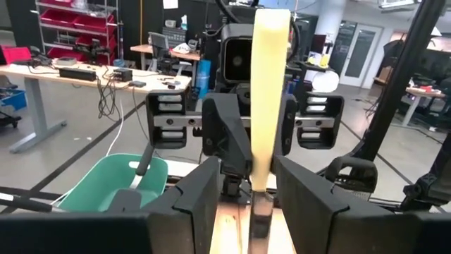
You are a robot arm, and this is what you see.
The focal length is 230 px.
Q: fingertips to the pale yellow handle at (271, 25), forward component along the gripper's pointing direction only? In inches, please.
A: Along the tool axis, the pale yellow handle sits beyond the tool tip by 1.2 inches.
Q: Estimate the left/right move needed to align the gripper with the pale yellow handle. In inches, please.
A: Centering the tool tip on the pale yellow handle calls for a sideways translation of 0.5 inches to the right.
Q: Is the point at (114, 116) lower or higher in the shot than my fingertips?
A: In the shot, the point at (114, 116) appears higher than the fingertips.
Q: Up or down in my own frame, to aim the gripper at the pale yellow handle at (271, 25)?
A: In the gripper frame, the vertical direction toward the pale yellow handle at (271, 25) is up.
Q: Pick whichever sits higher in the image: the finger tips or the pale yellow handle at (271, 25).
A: In the image, the pale yellow handle at (271, 25) appears higher than the finger tips.
